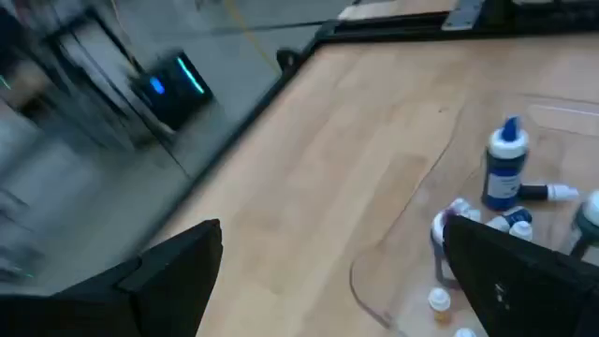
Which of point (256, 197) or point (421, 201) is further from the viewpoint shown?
point (256, 197)

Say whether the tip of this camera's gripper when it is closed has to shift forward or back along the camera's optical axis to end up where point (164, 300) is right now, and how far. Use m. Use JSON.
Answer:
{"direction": "back", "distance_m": 0.040}

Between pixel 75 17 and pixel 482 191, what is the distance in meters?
2.807

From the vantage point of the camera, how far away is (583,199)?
1.051 feet

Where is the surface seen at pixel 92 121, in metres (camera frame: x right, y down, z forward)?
(-1.665, -0.403, 2.382)

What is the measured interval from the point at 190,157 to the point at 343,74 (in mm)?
1860

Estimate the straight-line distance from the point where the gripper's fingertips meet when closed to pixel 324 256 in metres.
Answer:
0.305

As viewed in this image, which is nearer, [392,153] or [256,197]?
[392,153]

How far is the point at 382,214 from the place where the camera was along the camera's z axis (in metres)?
0.404

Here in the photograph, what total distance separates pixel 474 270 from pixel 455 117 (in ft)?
1.409

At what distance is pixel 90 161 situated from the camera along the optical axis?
2.675 m

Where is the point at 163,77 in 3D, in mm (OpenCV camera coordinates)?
(-1228, -840, 2668)

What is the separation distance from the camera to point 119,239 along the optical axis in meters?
1.964

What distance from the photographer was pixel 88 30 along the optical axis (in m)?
2.220

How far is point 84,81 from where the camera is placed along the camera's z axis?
7.425ft

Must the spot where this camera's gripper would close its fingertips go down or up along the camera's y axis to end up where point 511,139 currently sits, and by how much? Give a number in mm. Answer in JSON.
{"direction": "up", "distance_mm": 47}

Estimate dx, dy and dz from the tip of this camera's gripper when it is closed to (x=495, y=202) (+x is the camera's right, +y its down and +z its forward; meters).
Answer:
(0.196, 0.014, 0.211)

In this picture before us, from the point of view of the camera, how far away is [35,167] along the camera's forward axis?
92.90 inches

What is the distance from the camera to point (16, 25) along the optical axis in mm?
1815

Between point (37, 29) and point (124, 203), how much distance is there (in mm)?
1231

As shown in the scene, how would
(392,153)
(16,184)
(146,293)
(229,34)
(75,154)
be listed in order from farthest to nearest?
(229,34) > (75,154) > (16,184) > (392,153) > (146,293)

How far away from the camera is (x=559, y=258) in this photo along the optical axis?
69 mm

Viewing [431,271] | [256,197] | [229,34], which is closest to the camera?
[431,271]

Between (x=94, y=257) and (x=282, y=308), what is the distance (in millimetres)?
2061

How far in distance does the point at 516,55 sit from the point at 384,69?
22.0cm

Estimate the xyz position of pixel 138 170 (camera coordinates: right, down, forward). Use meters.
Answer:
(-1.309, -0.010, 2.406)

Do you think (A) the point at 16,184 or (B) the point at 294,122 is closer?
(B) the point at 294,122
